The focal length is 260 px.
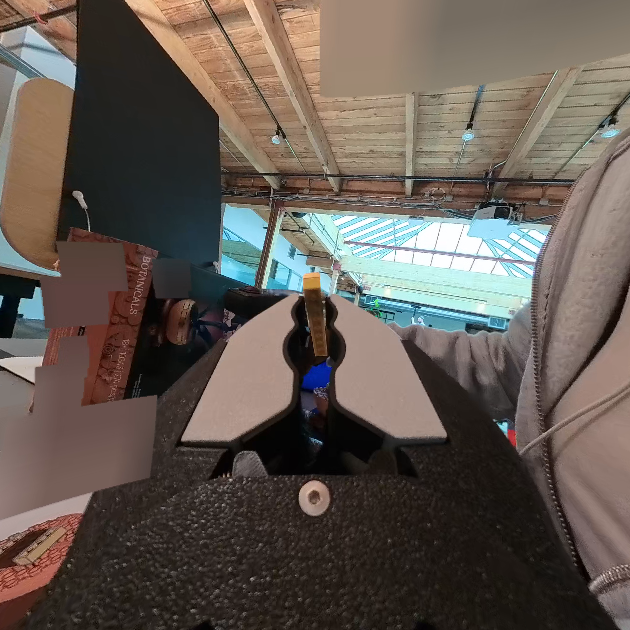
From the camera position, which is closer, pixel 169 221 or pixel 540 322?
pixel 540 322

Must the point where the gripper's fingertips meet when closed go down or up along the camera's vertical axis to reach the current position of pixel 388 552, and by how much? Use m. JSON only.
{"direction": "down", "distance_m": 0.047}

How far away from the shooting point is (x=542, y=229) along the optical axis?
3.897 m

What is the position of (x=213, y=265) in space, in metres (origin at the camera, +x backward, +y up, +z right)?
(-0.572, 0.106, -0.220)

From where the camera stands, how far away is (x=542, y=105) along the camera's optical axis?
2484mm

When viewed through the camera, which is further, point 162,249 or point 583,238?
point 162,249

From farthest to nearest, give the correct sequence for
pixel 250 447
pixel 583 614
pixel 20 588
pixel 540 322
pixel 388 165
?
pixel 388 165
pixel 540 322
pixel 20 588
pixel 250 447
pixel 583 614

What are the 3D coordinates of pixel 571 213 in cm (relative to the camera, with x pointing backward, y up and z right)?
(-23.9, 9.1, 23.2)

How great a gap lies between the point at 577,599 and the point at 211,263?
0.607 meters

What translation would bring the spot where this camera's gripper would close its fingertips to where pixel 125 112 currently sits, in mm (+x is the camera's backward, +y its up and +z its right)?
(-261, 302, -290)

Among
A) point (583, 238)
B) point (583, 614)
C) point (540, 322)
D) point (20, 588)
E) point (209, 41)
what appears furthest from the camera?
point (209, 41)

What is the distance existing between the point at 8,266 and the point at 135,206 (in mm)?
1531

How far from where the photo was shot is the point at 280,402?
7.3 centimetres

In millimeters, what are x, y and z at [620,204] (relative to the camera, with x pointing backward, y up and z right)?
(-195, 82, 226)

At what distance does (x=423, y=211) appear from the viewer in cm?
436.9

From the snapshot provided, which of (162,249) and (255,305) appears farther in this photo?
(162,249)

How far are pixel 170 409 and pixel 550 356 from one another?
0.302 m

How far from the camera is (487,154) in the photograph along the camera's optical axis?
135.86 inches

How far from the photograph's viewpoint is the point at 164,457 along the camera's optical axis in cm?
6.1

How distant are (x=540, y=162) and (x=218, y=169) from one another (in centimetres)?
445.0

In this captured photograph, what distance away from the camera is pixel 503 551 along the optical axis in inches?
1.69

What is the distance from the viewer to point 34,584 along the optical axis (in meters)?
0.123

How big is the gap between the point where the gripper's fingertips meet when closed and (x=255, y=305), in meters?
0.135

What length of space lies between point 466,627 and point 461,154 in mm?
4569

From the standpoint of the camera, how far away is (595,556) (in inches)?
6.09

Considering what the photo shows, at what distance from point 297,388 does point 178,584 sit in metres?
0.045

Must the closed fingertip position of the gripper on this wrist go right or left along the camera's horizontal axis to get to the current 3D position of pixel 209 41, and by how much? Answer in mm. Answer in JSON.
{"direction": "left", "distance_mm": 1122}
